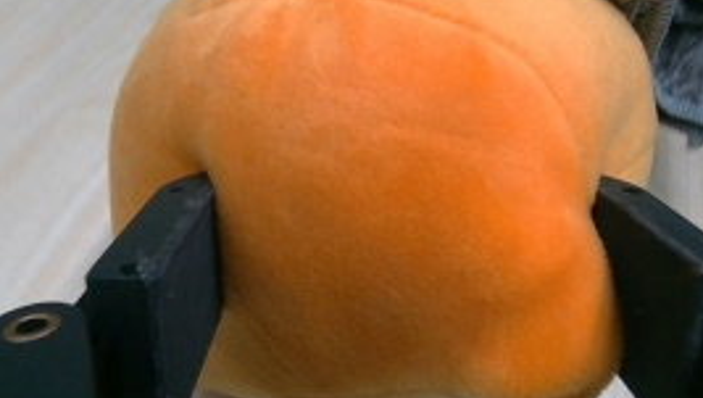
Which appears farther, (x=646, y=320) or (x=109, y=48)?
(x=109, y=48)

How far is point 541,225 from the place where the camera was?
73 millimetres

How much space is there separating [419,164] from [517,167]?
0.50 inches

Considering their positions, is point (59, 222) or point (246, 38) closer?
point (246, 38)

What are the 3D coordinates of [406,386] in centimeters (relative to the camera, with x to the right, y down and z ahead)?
(0.8, 2.7, 8.3)

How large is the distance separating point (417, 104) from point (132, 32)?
8.09 inches

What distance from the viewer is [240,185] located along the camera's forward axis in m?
0.08

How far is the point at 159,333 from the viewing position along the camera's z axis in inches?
2.64

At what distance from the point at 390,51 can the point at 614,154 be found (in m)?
0.05

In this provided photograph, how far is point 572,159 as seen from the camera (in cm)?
7.9

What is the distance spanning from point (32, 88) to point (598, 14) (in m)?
0.21

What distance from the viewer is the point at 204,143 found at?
8.7cm

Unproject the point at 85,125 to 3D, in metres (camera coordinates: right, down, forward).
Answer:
(-0.100, -0.028, 0.211)

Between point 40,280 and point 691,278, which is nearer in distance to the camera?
point 691,278

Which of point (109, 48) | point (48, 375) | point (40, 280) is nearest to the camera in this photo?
point (48, 375)

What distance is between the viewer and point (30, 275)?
0.18 metres

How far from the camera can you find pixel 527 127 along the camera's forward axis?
7.5 centimetres

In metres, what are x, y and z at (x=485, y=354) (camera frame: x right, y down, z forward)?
(0.018, 0.021, 0.077)

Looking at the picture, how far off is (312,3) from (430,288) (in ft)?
0.14

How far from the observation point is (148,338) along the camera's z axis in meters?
0.07

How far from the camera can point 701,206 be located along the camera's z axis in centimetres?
21.4

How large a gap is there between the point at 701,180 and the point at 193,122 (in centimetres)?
20.8

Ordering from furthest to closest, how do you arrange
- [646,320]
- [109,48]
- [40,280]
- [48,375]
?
[109,48]
[40,280]
[646,320]
[48,375]
